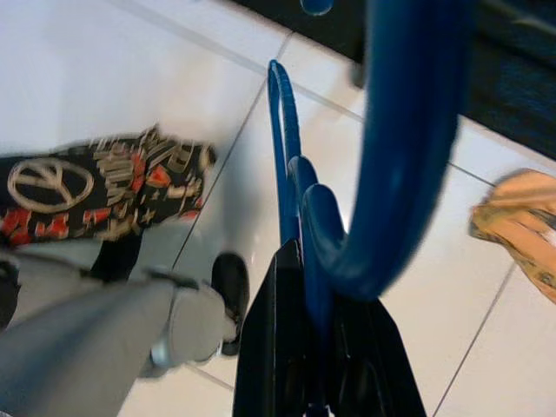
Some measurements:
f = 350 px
### Depth difference? point <519, 253> vs. point <434, 89>.
About 598 millimeters.

### Looking at this photo, what's the depth of point <288, 293>?
About 75 millimeters.

### So how far away from us is point <91, 17> in this picture?
About 693 millimeters.

### If I'm looking through this camera, how far away is point <502, 150>?
About 659 millimeters.

### What depth does the camera see point <546, 303> at?
About 668 millimeters.

### Quick one: depth of point <165, 328>?
About 306 millimeters.

### What's the 3D distance point <502, 150> to point <288, 293>?
About 730 millimeters.

### Please estimate how far point <165, 328> lies from point <546, 303>.
About 714 millimeters.

